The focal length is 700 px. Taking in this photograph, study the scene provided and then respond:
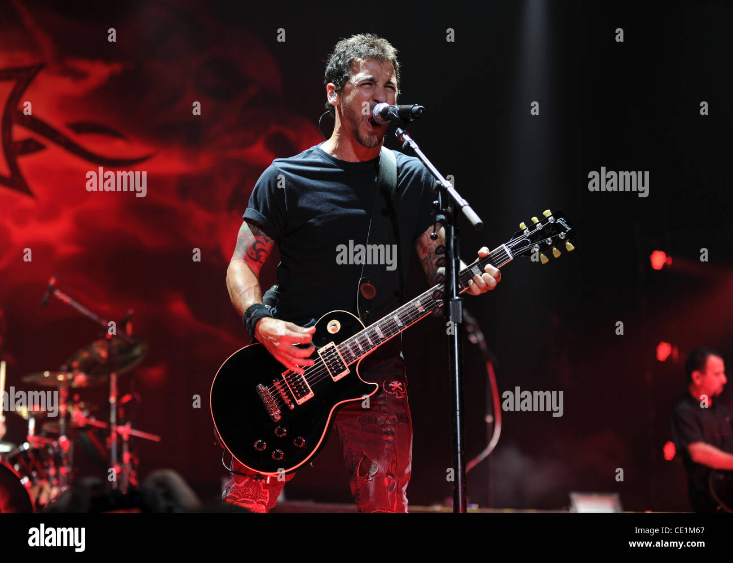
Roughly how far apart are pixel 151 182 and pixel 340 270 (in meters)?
2.94

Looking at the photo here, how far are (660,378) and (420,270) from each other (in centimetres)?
188

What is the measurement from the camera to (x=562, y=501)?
498 centimetres

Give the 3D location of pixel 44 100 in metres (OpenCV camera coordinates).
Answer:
(-2.44, -1.37, 5.29)

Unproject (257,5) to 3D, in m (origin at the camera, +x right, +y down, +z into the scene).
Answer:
(-0.80, -2.02, 5.11)

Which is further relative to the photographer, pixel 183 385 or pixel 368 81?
pixel 183 385

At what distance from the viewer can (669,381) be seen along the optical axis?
4980 mm

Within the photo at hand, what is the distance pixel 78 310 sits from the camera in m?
5.41

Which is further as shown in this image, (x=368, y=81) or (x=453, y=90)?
(x=453, y=90)

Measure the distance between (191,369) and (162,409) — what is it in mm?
389

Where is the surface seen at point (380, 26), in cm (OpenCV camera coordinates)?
(10, -182, 497)

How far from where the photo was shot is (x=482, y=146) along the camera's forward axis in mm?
5039

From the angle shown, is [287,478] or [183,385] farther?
[183,385]

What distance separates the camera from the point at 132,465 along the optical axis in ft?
16.8

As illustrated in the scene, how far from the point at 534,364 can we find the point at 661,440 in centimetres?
101

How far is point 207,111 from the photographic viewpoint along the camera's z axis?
206 inches

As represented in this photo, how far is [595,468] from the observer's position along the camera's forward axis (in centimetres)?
497

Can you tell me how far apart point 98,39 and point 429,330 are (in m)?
3.26

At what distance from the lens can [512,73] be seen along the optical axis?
5.00 metres

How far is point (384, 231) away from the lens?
9.64 ft

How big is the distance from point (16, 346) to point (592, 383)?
4340 mm
